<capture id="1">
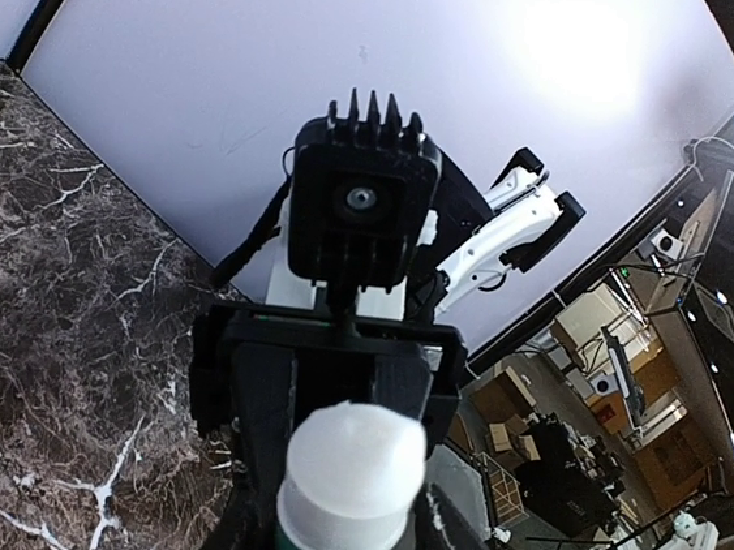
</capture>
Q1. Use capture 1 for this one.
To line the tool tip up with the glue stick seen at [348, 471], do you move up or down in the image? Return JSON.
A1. {"value": "up"}

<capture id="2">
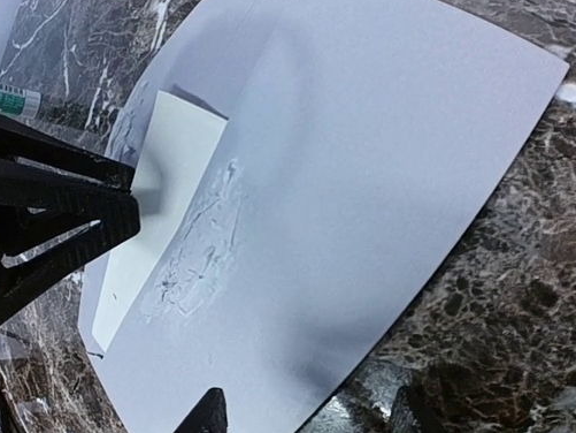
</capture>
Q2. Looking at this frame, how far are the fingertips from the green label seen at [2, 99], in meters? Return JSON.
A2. {"value_m": 0.319}

